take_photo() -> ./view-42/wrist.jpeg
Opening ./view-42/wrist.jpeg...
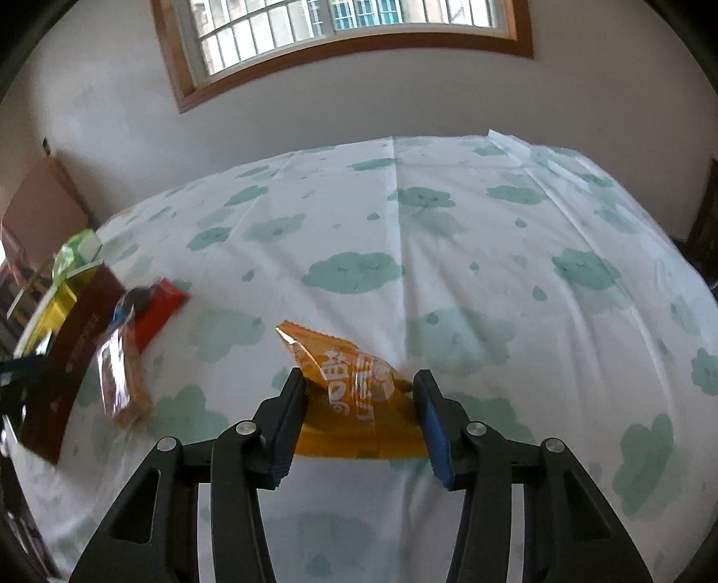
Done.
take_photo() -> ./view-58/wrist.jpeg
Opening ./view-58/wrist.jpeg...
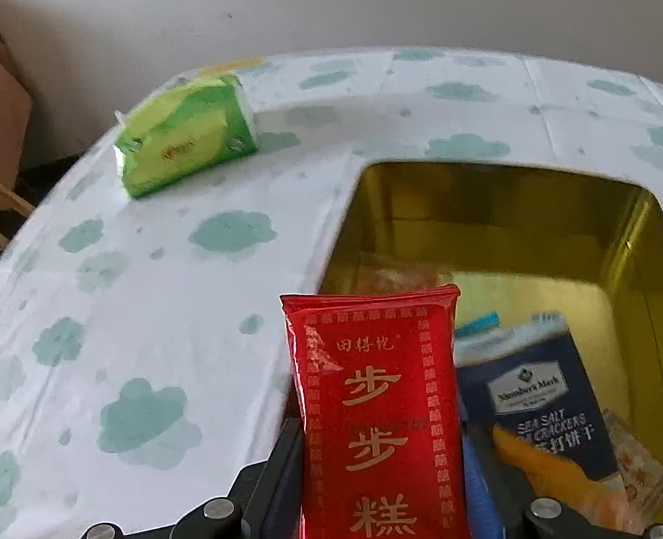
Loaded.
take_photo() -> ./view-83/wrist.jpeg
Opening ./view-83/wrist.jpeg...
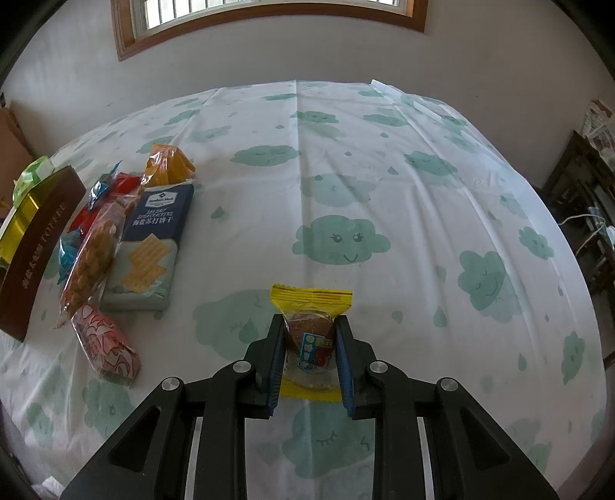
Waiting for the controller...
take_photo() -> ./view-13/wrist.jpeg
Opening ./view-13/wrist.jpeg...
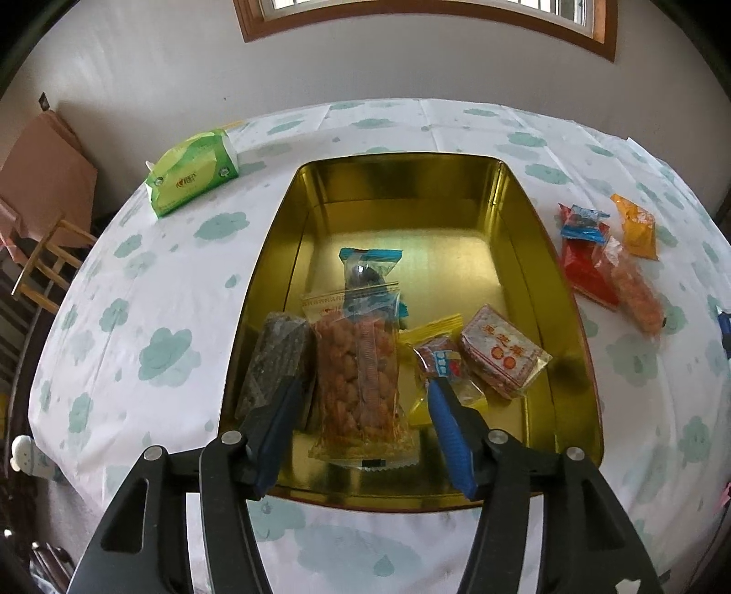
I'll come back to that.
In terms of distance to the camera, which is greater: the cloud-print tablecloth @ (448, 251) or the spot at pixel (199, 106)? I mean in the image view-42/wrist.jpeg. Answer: spot at pixel (199, 106)
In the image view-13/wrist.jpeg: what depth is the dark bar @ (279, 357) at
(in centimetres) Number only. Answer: 13.7
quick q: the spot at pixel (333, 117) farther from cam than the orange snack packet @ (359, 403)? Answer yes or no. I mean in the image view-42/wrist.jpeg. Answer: Yes.
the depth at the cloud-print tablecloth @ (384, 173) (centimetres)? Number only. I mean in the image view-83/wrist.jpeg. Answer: 21.3
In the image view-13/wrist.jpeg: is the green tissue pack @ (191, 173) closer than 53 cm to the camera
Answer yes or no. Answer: Yes.
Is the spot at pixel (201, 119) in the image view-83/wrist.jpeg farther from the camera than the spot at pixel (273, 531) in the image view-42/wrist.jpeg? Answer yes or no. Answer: Yes.
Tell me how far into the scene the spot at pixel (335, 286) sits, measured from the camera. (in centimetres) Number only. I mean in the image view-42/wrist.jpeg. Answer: 18.8
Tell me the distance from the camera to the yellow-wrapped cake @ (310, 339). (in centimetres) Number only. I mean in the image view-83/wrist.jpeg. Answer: 10.6
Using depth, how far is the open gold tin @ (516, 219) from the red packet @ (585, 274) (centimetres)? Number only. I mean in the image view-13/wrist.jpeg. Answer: 7.3
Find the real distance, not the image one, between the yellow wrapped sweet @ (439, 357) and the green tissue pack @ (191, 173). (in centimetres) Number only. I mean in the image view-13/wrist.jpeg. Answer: 36.2
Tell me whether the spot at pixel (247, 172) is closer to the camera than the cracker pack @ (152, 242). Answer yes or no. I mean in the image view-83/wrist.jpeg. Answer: No.
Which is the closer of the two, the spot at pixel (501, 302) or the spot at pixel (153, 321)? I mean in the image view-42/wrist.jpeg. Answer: spot at pixel (501, 302)
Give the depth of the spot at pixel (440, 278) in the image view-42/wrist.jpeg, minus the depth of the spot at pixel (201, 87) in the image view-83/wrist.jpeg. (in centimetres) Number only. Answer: -68.8
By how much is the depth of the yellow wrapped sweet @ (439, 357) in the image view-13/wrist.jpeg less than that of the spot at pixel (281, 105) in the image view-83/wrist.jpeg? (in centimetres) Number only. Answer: 17.9
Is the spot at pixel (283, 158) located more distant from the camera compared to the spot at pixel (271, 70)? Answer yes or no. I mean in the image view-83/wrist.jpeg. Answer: No.
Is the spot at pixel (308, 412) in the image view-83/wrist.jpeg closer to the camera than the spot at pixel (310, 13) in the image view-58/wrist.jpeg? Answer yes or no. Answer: Yes.
